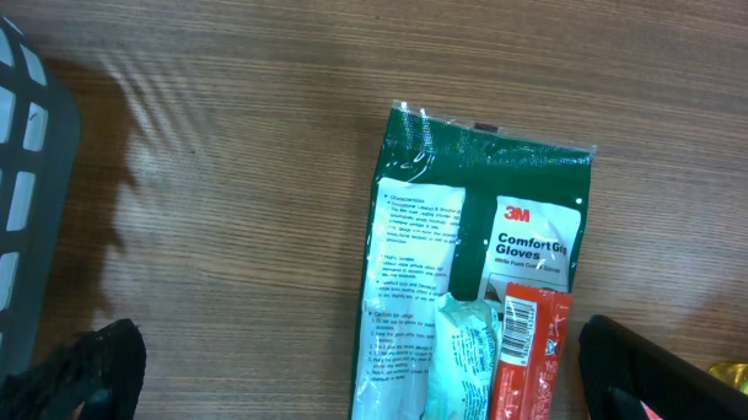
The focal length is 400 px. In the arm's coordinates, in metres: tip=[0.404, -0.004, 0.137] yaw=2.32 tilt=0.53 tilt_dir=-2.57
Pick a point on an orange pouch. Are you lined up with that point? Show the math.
Orange pouch: at (520, 394)
Where the gripper would land: (344, 271)
Offset right in the picture ≈ 0.085 m
Offset up in the picture ≈ -0.055 m
Picture right, in the arm's axes = (cos(yaw), sin(yaw)) = (cos(2.32), sin(2.32)) = (-0.681, 0.732)
Picture up, in the arm's axes = (-sin(yaw), cos(yaw)) = (-0.732, -0.681)
Move = offset right × picture right + offset up × picture up = 0.085 × (-0.681, 0.732) + (-0.055) × (-0.732, -0.681) = (-0.018, 0.100) m
Goal = tip + move = (0.404, -0.004) + (-0.018, 0.100) = (0.386, 0.096) m
Length of the move = √((-0.018)² + 0.100²) = 0.102 m
Lined up (within 0.02 m)? 0.102 ≥ 0.02, so no
